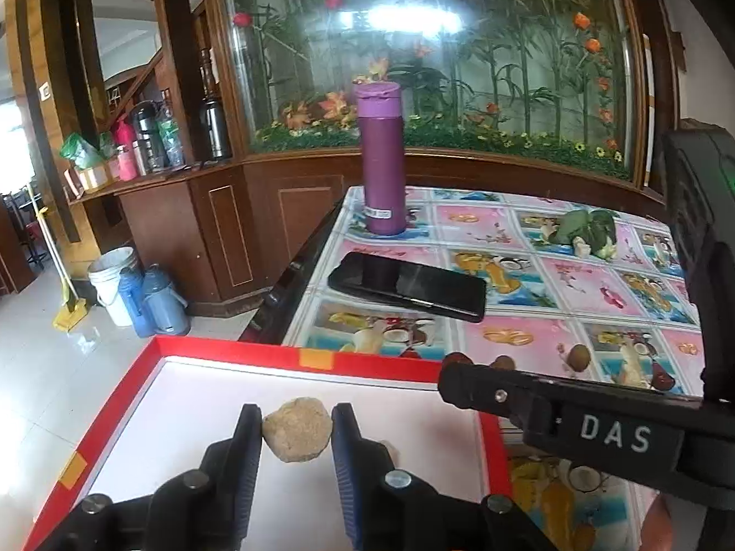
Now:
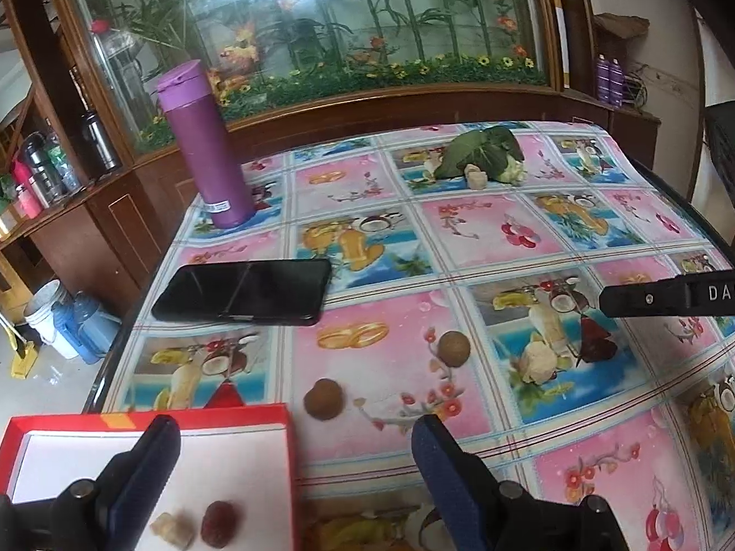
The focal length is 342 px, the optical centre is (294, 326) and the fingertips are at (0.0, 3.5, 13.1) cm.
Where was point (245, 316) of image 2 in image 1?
[425, 302]
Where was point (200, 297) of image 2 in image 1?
[378, 279]
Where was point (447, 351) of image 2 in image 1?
[575, 360]
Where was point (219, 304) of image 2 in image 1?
[398, 288]
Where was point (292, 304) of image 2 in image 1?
[462, 303]
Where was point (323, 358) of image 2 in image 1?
[490, 347]
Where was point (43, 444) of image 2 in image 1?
[181, 372]
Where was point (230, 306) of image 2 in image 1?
[409, 292]
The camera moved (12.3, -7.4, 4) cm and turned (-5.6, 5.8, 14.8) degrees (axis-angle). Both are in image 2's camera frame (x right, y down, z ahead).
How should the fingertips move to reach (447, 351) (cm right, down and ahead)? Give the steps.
Same point in image 1: (575, 360)
Lens distortion: too large to triangulate
Estimated depth ≈ 20.6 cm
Right of the camera ≈ 9.9 cm
Down from the camera ≈ 1.7 cm
Offset = (right, down, depth) - fingertips = (9.9, 1.7, 20.6) - (0.0, 3.5, 13.1) = (9.9, -1.8, 7.5) cm
Is that point where the fingertips would close? no
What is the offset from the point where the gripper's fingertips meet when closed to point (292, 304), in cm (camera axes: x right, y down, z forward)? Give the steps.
Same point in image 1: (462, 303)
Lens distortion: too large to triangulate
Estimated depth ≈ 28.2 cm
Right of the camera = (x - centre x) * depth / focal length = (292 - 294) * 28.2 / 342 = -0.2 cm
Down from the camera = (y - centre y) * depth / focal length = (304 - 326) * 28.2 / 342 = -1.8 cm
Offset = (right, down, depth) - fingertips = (-0.2, -1.8, 28.2) - (0.0, 3.5, 13.1) = (-0.2, -5.3, 15.1) cm
Is that point where the fingertips would close? no
